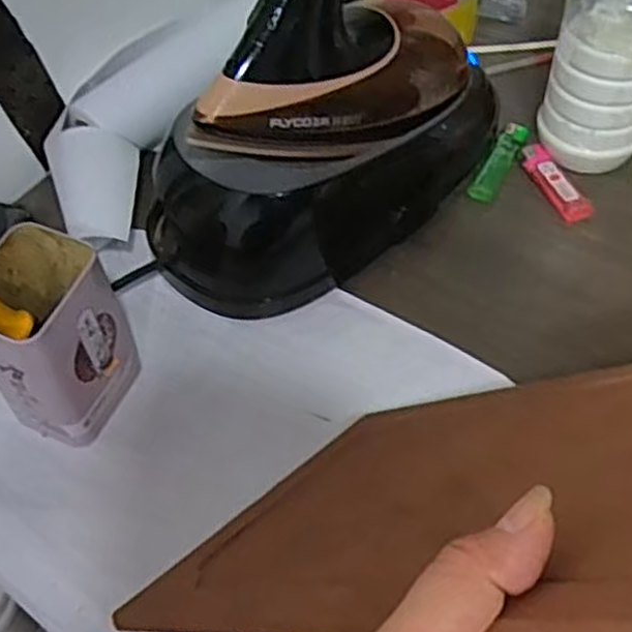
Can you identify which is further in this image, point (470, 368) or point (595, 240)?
point (595, 240)

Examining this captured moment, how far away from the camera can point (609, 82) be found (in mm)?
544

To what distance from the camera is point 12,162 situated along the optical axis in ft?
2.052

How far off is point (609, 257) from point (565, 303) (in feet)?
0.174

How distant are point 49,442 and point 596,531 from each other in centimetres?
35.9

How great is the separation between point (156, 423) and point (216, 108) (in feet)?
0.643

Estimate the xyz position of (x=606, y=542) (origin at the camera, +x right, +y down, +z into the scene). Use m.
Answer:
(0.077, 0.060, 0.216)

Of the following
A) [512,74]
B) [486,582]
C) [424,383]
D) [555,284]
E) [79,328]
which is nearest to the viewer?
[486,582]

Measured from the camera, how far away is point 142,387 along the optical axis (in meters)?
0.513

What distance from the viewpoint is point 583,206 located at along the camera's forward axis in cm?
58.3

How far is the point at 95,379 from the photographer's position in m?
0.465

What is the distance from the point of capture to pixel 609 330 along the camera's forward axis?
534 mm

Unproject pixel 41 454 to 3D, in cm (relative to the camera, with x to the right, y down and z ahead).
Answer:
(-16.6, 8.4, 48.2)

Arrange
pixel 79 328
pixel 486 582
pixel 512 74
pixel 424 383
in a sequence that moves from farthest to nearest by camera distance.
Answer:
1. pixel 512 74
2. pixel 424 383
3. pixel 79 328
4. pixel 486 582

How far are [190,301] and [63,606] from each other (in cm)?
21.4

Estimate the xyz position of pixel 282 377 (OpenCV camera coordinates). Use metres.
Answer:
(-0.021, 0.039, 0.512)

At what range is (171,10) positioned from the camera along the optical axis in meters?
0.669

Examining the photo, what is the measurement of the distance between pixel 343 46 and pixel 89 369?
0.251 meters

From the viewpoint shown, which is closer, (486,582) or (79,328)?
(486,582)

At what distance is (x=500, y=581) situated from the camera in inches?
7.82

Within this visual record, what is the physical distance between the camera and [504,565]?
0.199 m

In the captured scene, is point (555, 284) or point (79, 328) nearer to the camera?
point (79, 328)

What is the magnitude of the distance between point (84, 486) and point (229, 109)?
240 millimetres
